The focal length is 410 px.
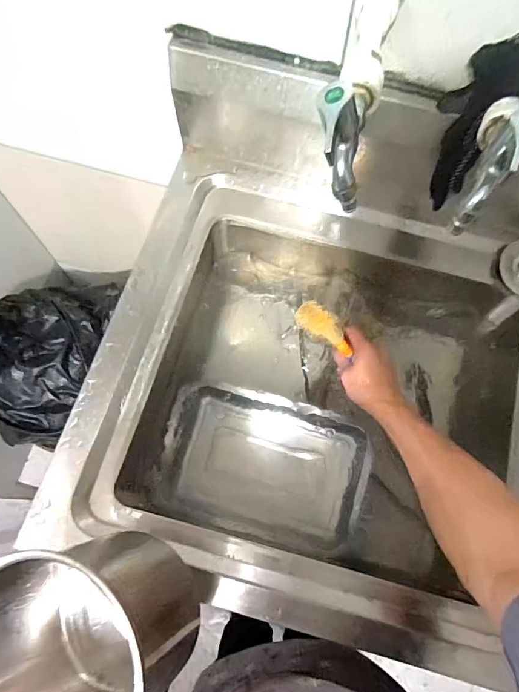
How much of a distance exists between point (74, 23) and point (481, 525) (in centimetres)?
113.8

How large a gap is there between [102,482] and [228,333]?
292 millimetres

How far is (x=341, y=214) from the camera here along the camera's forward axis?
0.618 metres

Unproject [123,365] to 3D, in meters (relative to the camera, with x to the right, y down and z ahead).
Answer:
(-0.167, 0.027, 0.511)

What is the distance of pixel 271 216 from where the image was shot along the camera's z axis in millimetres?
617

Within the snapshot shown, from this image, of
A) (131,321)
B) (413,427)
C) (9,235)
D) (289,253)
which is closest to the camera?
(413,427)

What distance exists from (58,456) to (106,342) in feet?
0.480

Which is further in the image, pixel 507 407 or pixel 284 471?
pixel 284 471

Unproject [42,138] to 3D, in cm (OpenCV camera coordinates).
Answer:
(-47.1, -44.1, 97.4)

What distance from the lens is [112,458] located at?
47.5cm

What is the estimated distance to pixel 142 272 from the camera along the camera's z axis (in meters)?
0.567

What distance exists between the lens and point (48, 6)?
87.7cm

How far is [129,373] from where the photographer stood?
1.674ft

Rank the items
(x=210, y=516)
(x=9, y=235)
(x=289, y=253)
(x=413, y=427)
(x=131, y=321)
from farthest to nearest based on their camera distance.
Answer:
(x=9, y=235)
(x=289, y=253)
(x=210, y=516)
(x=131, y=321)
(x=413, y=427)

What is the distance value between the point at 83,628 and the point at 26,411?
2.030 feet

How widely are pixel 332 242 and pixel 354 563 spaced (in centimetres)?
47.4

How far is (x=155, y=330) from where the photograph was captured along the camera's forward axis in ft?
1.756

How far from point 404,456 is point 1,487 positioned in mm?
1043

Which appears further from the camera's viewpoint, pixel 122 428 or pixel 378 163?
pixel 378 163

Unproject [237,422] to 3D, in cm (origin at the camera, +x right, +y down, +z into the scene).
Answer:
(-3.4, 12.4, 63.8)

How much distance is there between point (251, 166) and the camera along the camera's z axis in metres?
0.621

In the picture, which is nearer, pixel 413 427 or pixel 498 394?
pixel 413 427

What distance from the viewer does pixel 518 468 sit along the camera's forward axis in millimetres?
463
